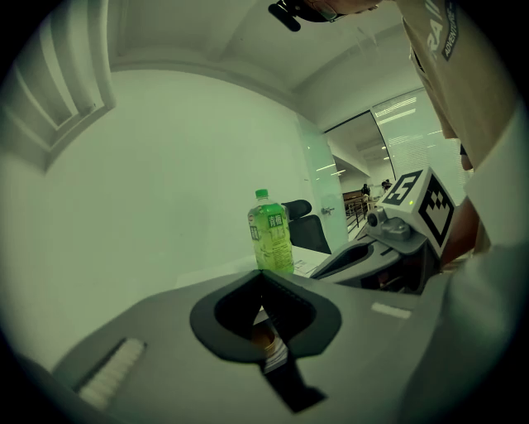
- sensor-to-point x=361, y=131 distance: 8 feet
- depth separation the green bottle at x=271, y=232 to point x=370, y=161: 11 feet
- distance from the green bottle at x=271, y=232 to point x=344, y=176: 17 feet
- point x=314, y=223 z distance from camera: 4 feet
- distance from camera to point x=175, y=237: 2 feet
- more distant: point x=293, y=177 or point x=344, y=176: Point x=344, y=176
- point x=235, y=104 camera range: 3 feet
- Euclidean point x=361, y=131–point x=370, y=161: 5 feet
